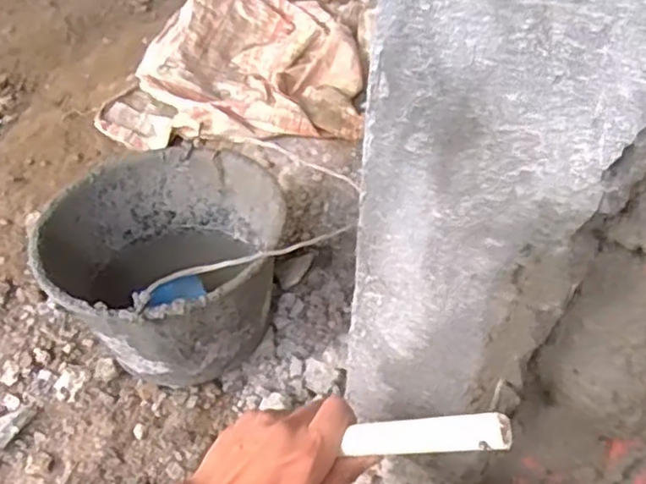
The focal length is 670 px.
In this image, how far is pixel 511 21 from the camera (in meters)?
0.26

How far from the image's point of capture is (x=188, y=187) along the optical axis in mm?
788

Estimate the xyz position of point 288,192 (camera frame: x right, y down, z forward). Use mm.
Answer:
(-48, -69, 936)

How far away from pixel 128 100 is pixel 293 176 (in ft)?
1.01

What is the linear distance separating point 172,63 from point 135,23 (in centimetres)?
26.3

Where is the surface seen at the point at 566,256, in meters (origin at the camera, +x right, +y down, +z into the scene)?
(0.122, 0.007, 0.334)

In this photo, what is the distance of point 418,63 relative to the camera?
288mm

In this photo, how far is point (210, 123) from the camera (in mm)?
934

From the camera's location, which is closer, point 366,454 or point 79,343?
point 366,454

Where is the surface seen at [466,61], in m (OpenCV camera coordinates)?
(0.060, -0.075, 0.278)

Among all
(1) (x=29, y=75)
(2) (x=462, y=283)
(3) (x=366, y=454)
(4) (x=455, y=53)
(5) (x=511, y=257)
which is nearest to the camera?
(4) (x=455, y=53)

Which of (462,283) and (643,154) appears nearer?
(643,154)

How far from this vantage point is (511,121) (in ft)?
0.95

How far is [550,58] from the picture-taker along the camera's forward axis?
26.0cm

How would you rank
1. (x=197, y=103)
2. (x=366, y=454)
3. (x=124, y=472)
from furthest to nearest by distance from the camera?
(x=197, y=103)
(x=124, y=472)
(x=366, y=454)

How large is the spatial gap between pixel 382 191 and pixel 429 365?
15.9 centimetres

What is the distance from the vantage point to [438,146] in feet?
1.04

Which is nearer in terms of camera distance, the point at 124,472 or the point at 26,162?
the point at 124,472

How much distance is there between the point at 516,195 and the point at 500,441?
0.15 metres

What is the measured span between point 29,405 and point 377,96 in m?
0.61

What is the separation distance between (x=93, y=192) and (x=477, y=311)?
0.51 m

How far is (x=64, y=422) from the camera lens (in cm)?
73.0

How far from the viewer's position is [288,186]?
937mm
